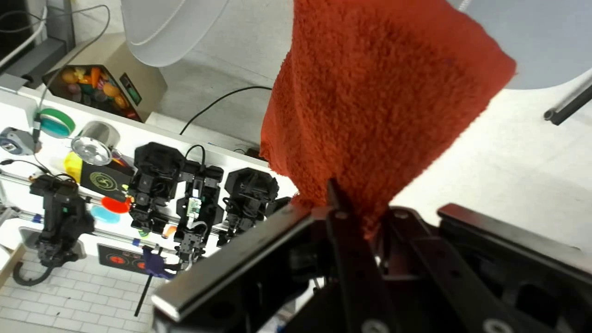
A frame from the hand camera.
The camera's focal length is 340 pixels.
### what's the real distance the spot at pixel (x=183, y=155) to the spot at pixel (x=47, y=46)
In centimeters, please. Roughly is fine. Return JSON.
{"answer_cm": 90}

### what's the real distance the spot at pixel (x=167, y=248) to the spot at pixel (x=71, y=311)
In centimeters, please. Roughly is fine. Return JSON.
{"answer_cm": 50}

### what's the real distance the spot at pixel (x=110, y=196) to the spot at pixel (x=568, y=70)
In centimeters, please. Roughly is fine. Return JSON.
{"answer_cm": 122}

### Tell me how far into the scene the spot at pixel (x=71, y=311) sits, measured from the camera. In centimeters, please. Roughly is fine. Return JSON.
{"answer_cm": 135}

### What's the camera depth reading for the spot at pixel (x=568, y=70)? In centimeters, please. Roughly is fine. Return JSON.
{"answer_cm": 76}

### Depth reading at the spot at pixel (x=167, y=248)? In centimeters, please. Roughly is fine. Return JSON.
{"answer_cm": 126}

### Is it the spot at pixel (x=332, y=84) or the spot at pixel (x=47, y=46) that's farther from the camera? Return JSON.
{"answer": "spot at pixel (x=47, y=46)"}

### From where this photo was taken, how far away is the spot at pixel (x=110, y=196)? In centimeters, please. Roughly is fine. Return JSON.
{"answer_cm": 101}

